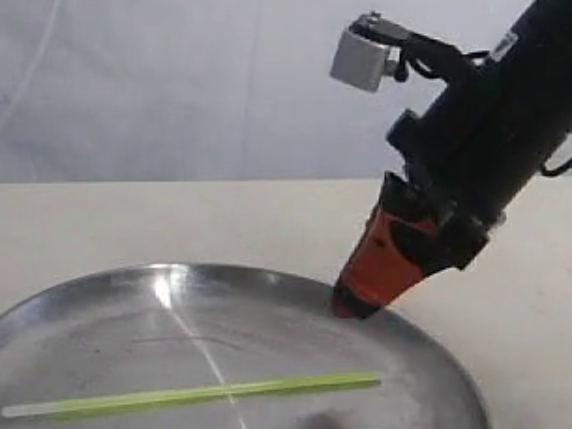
1. The spot at pixel (263, 150) — depth? Measure in inches.
approximately 35.1 inches
2. Could you check which is nearer to the camera, the spot at pixel (261, 10) or the spot at pixel (137, 366)?
the spot at pixel (137, 366)
3. does the spot at pixel (554, 334) sit closer to the lens than the spot at pixel (227, 384) does
Answer yes or no.
no
4. If I'm looking through this camera, how far away is the spot at pixel (51, 111)? Measure in inches.
approximately 32.0 inches
5. what depth is the spot at pixel (454, 368) at
Measure in inches.
approximately 20.2 inches
